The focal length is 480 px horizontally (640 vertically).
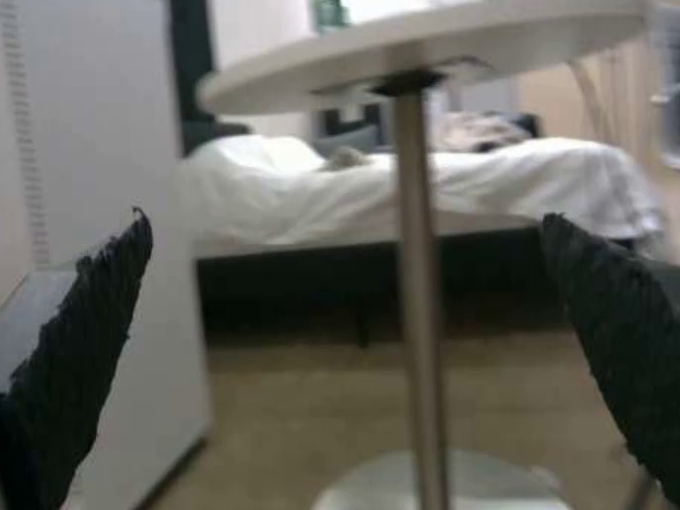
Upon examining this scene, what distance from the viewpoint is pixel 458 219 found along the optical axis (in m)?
1.655

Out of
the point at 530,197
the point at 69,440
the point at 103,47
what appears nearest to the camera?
the point at 69,440

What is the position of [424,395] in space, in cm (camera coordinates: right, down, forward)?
(14.3, 18.1, 84.6)

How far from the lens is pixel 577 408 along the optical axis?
1247mm

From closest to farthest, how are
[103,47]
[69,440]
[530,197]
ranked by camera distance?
[69,440] < [103,47] < [530,197]

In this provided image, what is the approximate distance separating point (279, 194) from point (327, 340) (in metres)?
0.467

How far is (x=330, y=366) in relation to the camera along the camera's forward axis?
166.4cm

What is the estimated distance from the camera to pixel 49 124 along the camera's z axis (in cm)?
82.2

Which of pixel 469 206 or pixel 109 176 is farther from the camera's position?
pixel 469 206

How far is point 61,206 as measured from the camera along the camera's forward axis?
84.4 centimetres

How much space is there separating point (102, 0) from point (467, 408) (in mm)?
1145

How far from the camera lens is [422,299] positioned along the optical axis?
0.821 meters

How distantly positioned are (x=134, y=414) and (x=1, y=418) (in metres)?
1.055

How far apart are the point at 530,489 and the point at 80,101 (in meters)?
1.048

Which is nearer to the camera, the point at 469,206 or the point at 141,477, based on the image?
the point at 141,477

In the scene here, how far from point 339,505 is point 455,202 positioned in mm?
902

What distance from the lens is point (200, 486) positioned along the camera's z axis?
1.151 meters

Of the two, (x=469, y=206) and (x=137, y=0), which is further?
(x=469, y=206)

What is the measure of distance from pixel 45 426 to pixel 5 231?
89.1 centimetres

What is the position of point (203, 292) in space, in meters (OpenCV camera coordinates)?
(-0.553, 0.110, 1.904)

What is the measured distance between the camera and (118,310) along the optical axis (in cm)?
10.7

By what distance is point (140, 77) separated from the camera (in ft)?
3.463

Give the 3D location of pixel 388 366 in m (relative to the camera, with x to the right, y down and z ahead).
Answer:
(0.156, 0.273, 1.611)
